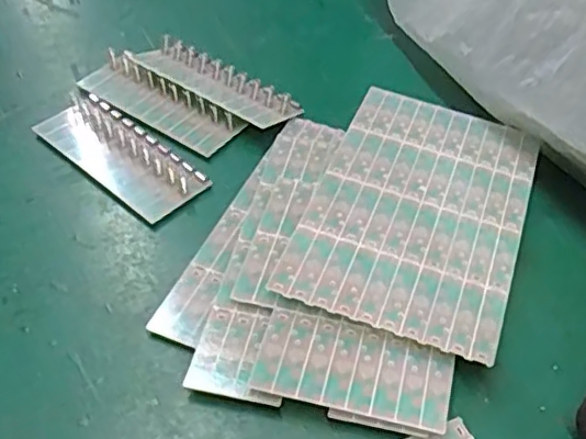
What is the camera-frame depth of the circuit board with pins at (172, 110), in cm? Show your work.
Edge pixels: (99, 68), (229, 141)
Actual size across the view: about 6.8 cm
Apparent size = sqrt((229 - 99)^2 + (141 - 68)^2) = 149 px
Focal length: about 670 px
Distance from the camera = focal length * actual size / apparent size = 670 * 6.8 / 149 = 30.6 cm
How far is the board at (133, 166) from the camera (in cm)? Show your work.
Edge pixels: (62, 110), (184, 205)
Actual size across the view: about 6.6 cm
Apparent size = sqrt((184 - 62)^2 + (205 - 110)^2) = 155 px
Distance from the camera = focal length * actual size / apparent size = 670 * 6.6 / 155 = 28.5 cm
